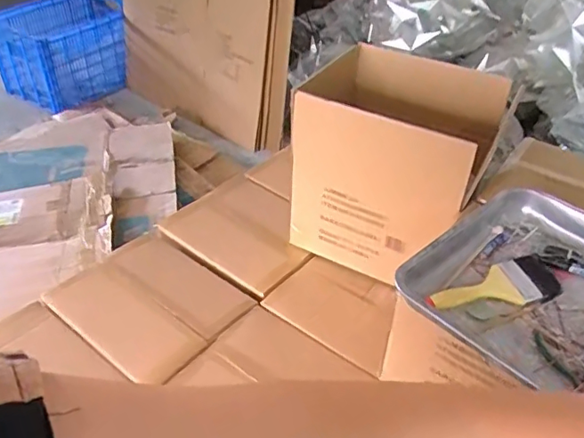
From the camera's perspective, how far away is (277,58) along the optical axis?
8.036 ft

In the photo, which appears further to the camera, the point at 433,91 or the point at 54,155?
the point at 54,155

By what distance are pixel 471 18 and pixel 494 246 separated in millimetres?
1776

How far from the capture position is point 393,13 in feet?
7.728

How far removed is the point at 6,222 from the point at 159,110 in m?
1.117

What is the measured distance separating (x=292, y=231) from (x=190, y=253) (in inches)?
8.38

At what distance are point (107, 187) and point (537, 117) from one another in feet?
5.786

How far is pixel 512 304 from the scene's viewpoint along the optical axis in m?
0.721

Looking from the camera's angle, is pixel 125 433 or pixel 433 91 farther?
pixel 433 91

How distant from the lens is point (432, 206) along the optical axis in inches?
36.00

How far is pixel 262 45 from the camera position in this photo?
236.1 centimetres

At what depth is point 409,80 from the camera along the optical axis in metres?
1.063

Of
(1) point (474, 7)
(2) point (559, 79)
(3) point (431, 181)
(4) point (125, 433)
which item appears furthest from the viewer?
(1) point (474, 7)

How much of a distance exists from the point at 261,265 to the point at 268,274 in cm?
2.7

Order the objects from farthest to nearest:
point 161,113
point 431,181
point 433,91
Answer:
point 161,113
point 433,91
point 431,181

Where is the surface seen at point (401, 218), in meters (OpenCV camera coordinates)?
(0.196, -0.001, 0.967)

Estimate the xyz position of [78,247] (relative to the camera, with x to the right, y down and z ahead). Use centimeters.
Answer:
(-70.1, 9.5, 178.5)

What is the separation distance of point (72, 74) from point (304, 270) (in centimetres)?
211.7

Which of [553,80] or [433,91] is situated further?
[553,80]

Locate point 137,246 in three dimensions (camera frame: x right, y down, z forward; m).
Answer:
(-0.318, 0.056, 1.117)

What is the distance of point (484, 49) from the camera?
2510mm

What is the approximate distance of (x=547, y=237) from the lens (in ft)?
2.717

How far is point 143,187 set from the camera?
6.530 feet
